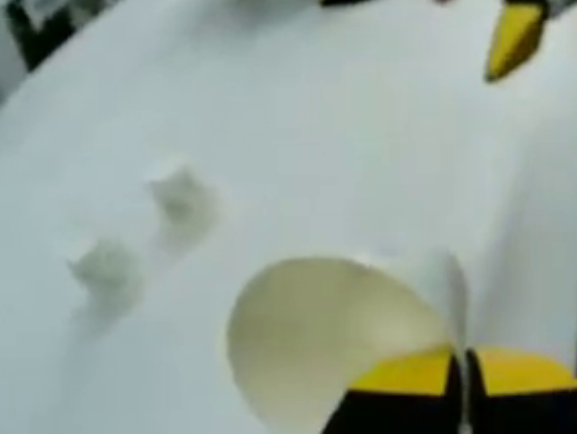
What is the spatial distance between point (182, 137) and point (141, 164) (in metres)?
0.069

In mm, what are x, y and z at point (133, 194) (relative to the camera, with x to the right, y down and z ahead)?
(-207, -23, 546)

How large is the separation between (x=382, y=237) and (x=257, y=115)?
264 mm

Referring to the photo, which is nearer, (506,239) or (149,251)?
(506,239)

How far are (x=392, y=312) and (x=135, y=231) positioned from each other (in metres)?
0.456

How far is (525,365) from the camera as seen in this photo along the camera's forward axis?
0.290 ft

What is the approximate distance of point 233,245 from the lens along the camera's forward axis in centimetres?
45.4

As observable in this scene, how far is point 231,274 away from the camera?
0.434m

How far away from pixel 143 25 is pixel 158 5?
11.3 cm

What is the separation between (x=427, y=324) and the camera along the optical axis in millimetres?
100

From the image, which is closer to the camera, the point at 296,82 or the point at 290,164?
the point at 290,164

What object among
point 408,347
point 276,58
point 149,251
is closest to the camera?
point 408,347

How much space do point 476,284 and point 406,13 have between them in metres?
0.527

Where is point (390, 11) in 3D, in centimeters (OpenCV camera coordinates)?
(16.2, -36.1, 69.0)

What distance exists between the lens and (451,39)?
1.959 feet

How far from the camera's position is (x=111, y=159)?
606mm

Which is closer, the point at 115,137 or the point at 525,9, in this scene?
the point at 525,9

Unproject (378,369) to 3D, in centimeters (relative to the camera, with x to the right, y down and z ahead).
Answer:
(1.9, 3.6, 9.6)

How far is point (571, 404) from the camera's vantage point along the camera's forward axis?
68 millimetres

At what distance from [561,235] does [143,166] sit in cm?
51.7

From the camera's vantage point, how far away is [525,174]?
408 mm

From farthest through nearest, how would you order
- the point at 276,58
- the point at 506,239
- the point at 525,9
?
the point at 276,58 > the point at 506,239 > the point at 525,9

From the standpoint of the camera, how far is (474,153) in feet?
1.456
